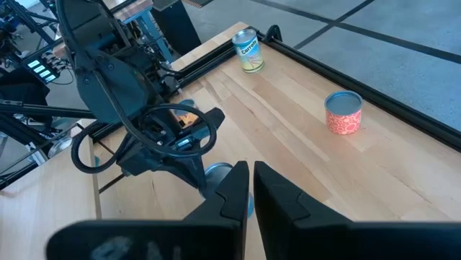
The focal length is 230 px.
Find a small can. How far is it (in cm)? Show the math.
Pixel: (245, 43)
Opposite edges: (242, 30), (253, 72)
Size in pixels = √((253 − 242)² + (72 − 30)²) = 43 px
Real size ≈ 11.8 cm
Distance = focal length × real size / size in pixels = 230 × 11.8 / 43 = 63.1 cm
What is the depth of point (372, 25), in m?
2.012
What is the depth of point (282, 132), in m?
0.503
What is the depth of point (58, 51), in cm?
169.4
